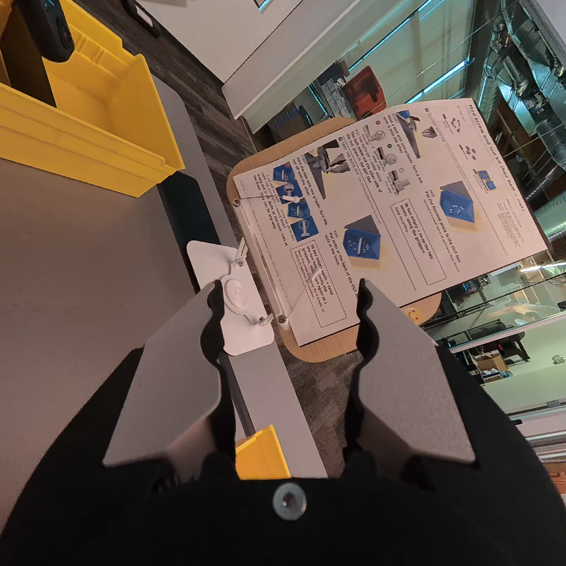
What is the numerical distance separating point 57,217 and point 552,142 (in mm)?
4675

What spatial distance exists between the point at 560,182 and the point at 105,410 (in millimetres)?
5540

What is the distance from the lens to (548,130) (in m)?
3.236

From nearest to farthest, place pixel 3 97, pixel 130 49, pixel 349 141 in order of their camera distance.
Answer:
pixel 3 97 < pixel 349 141 < pixel 130 49

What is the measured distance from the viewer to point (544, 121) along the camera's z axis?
3.238 meters

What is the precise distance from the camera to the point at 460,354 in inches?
186.35

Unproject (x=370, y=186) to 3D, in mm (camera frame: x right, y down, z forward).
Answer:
(131, -139, 424)

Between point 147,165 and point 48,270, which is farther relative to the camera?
point 147,165

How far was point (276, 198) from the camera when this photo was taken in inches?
17.63

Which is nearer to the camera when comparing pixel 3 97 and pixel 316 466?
pixel 3 97

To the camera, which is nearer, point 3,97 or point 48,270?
point 3,97

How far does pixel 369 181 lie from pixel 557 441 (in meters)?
4.824

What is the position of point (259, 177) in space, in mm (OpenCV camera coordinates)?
(-35, -161, 458)

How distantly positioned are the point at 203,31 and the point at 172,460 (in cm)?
362.5

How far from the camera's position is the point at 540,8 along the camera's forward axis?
2.074m

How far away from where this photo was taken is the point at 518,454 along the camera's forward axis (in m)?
0.056

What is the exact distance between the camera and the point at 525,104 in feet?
10.961

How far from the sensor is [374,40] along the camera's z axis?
359.0cm

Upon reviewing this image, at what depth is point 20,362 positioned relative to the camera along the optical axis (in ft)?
0.874

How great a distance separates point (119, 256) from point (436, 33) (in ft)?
16.977

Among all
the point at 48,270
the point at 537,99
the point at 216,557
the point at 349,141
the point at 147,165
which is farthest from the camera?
the point at 537,99

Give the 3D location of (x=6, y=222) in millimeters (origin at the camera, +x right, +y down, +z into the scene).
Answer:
(-288, -61, 314)

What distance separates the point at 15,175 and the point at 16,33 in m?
0.182
